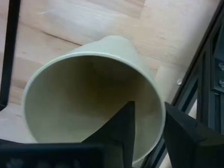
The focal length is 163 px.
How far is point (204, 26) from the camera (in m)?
0.211
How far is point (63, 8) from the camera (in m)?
0.187
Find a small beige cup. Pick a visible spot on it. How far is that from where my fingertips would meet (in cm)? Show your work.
Where the fingertips would meet: at (151, 107), depth ≈ 10.9 cm
Small beige cup: at (87, 91), depth ≈ 15.8 cm
Forward = object depth − fingertip depth = 15.8 − 10.9 = 4.9 cm
Right of the fingertips ≈ -5.8 cm
Down from the fingertips ≈ -0.8 cm
Straight-line distance = √(forward² + right² + down²) = √(4.9² + (-5.8)² + (-0.8)²) = 7.6 cm
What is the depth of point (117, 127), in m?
0.069
